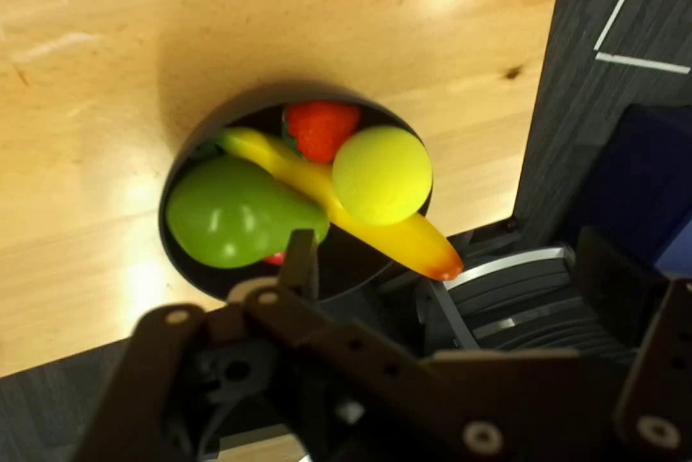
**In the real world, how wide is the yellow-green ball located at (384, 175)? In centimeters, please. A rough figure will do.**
~6 centimeters

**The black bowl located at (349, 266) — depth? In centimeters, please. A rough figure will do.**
~35 centimeters

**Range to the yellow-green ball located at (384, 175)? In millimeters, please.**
~280 millimeters

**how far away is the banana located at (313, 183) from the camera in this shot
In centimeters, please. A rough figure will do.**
~30 centimeters

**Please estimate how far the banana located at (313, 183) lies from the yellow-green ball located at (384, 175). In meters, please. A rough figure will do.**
~0.05 meters

